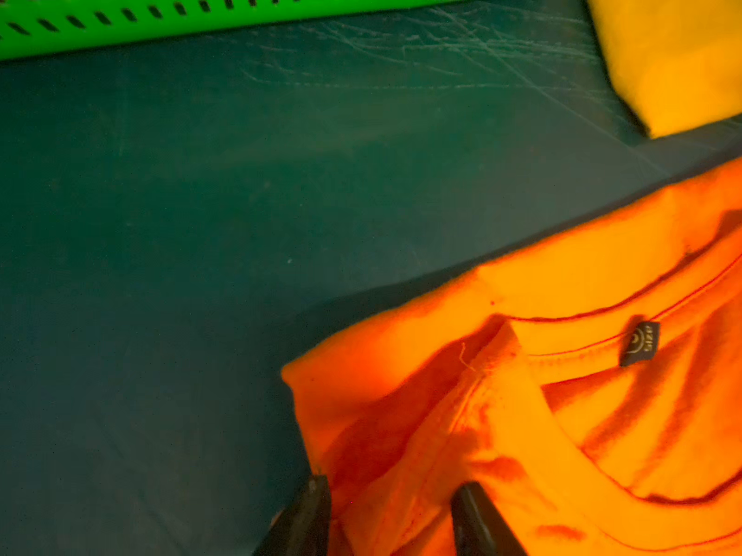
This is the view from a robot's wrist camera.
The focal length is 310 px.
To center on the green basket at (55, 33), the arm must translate left.
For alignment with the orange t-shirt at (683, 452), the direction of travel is right.
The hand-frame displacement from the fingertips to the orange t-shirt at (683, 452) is 11.9cm right, 2.6cm down and 2.3cm forward.
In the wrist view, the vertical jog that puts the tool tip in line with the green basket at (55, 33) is 11.1cm up.
